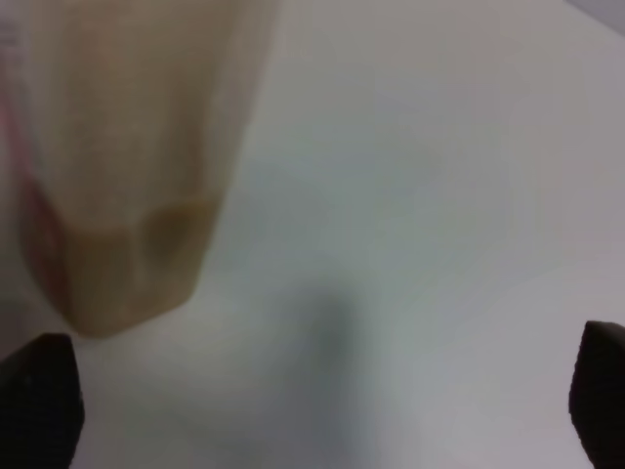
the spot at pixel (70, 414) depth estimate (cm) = 11
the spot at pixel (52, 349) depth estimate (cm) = 11
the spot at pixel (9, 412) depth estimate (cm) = 9
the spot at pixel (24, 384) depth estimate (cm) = 10
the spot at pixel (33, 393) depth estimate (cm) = 10
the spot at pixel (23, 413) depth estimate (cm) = 10
